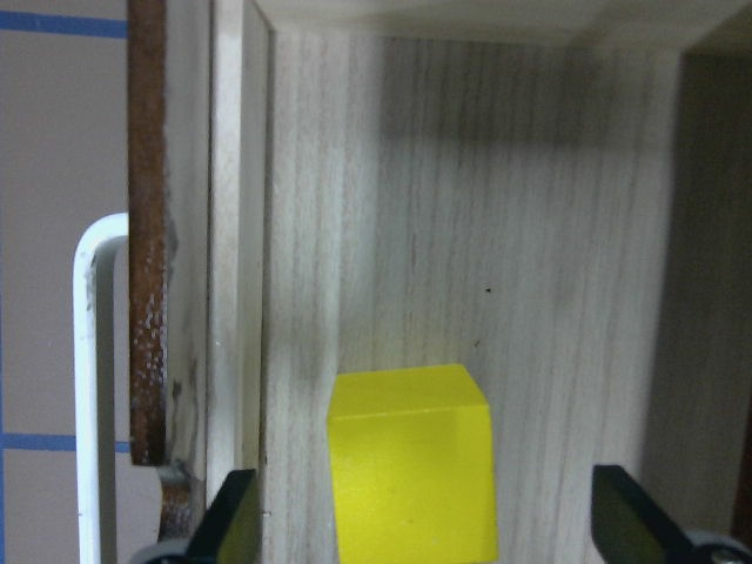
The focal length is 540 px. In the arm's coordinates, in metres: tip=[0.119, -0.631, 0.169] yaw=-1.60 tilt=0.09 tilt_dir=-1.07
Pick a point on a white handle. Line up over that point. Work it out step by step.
White handle: at (98, 247)
Spot straight below the gripper: (419, 474)
Error right in the picture ≈ -0.097 m
Error up in the picture ≈ 0.070 m
Picture right, in the arm's axes = (cos(yaw), sin(yaw)) = (cos(-1.60), sin(-1.60)) = (-0.029, -1.000)
Picture up, in the arm's axes = (-sin(yaw), cos(yaw)) = (1.000, -0.029)
Move = error right · picture right + error up · picture up = -0.097 · (-0.029, -1.000) + 0.070 · (1.000, -0.029) = (0.073, 0.095) m
New position = tip + move = (0.119, -0.631) + (0.073, 0.095) = (0.192, -0.536) m
Length of the move = √(0.073² + 0.095²) = 0.120 m
Lined up already (within 0.02 m)? 0.120 ≥ 0.02, so no
